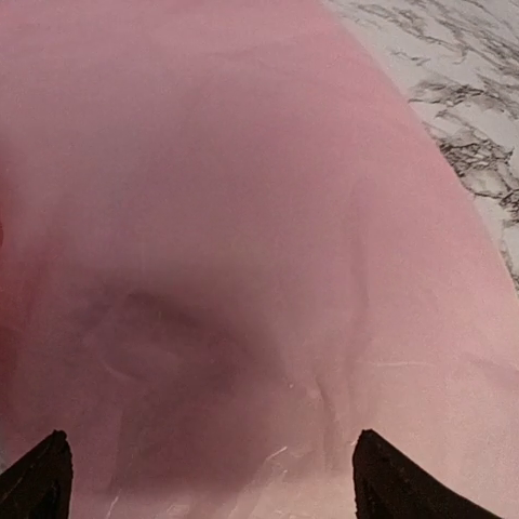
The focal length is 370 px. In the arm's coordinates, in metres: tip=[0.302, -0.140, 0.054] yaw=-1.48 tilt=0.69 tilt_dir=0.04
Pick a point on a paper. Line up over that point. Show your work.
Paper: pixel (236, 267)
Spot straight below the gripper: (207, 427)
Error right in the picture ≈ 0.014 m
Error up in the picture ≈ 0.067 m
Picture right, in the arm's axes = (cos(yaw), sin(yaw)) = (cos(-1.48), sin(-1.48)) = (0.091, -0.996)
Picture up, in the arm's axes = (-sin(yaw), cos(yaw)) = (0.996, 0.091)
Move = error right × picture right + error up × picture up = 0.014 × (0.091, -0.996) + 0.067 × (0.996, 0.091) = (0.068, -0.008) m
Target = tip + move = (0.302, -0.140) + (0.068, -0.008) = (0.370, -0.148) m
Length of the move = √(0.068² + (-0.008)²) = 0.068 m
Lined up before the move (within 0.02 m)? 0.068 ≥ 0.02, so no
